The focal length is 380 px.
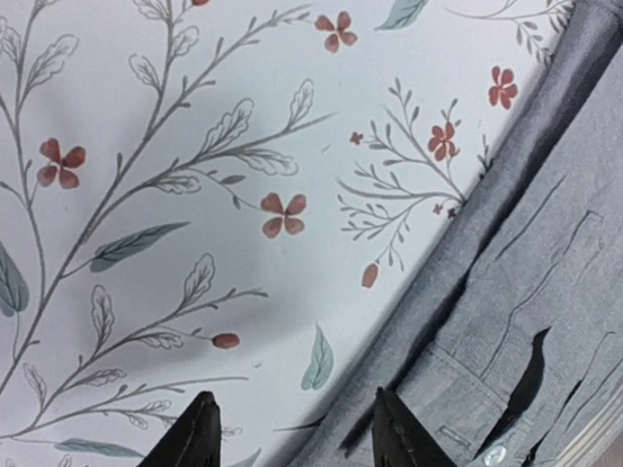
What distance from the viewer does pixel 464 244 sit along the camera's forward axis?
0.418 ft

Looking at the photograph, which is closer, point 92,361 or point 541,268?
point 92,361

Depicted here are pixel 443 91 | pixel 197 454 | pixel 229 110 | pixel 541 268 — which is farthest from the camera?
pixel 541 268

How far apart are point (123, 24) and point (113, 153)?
34 mm

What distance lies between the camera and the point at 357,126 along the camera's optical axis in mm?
107

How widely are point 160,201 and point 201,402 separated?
52 mm

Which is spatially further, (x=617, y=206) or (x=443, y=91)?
(x=617, y=206)

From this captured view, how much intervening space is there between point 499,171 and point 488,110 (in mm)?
22

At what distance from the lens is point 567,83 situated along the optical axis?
0.122 metres

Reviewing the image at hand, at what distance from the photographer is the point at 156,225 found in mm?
95

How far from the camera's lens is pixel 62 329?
93 mm

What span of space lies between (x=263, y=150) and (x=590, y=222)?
0.158 meters

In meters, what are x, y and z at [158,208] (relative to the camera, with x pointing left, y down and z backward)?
(0.040, -0.006, -0.094)

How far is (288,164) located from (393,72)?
0.043 metres

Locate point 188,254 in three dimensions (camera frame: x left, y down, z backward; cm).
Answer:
(3.3, 0.6, -10.1)

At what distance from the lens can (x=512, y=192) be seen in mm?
127

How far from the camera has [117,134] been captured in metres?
0.086

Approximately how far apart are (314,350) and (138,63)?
0.331 ft

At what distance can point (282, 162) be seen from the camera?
0.337 feet

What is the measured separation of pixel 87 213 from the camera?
8.8 centimetres

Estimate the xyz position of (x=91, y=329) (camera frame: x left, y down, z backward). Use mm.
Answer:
(63, 28, -96)

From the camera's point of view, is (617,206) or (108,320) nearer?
(108,320)

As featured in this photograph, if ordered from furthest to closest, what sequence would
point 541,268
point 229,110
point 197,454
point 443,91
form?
point 541,268 > point 443,91 > point 229,110 > point 197,454
